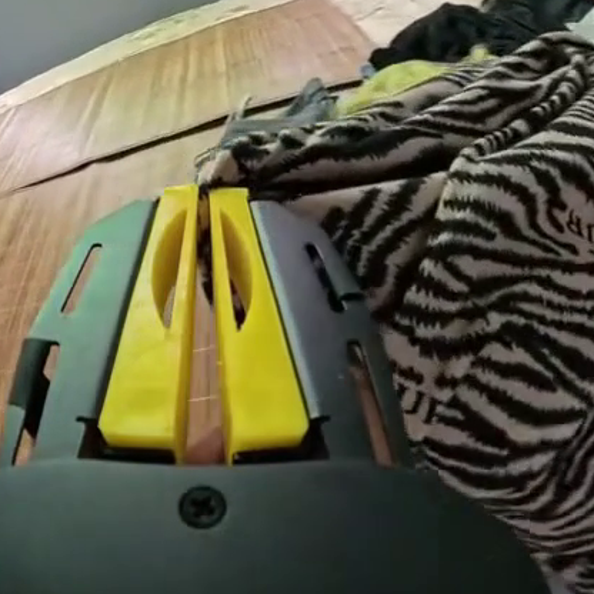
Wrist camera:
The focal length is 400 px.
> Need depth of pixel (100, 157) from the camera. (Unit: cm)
79.7 cm
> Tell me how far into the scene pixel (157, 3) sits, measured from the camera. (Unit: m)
1.740 m
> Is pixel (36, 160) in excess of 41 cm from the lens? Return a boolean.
True
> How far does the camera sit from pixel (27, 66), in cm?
179.4 cm
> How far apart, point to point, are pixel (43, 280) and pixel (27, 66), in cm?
214.7 cm
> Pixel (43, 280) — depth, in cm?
61.6 cm
